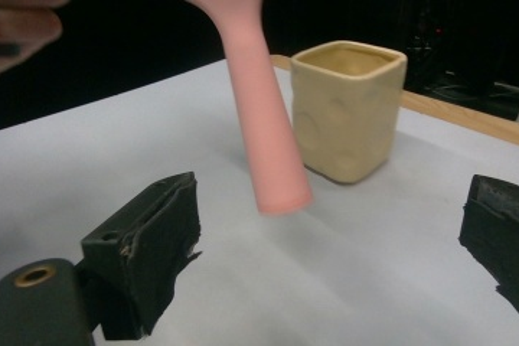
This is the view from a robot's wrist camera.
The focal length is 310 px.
After rotating the image 180 degrees, would the pink handle be shown higher than the cup? Answer: yes
Suppose someone stood far beyond both objects, looking straight back toward the camera. Which would be farther from them, the pink handle or the cup? Answer: the pink handle
If an editor dragged the two together until they overlapped, respecting occlusion by depth, which of the pink handle or the cup would get covered? Answer: the cup
